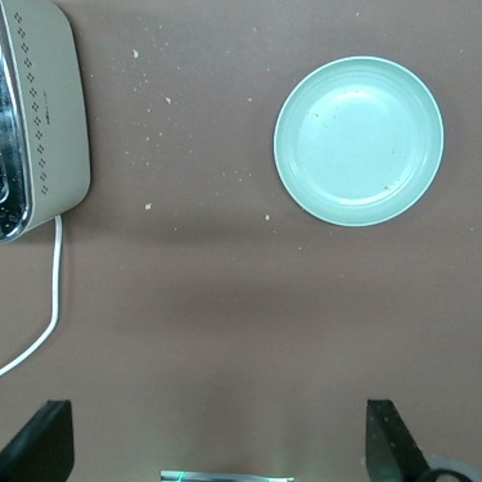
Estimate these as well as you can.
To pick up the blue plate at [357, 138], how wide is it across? 196mm
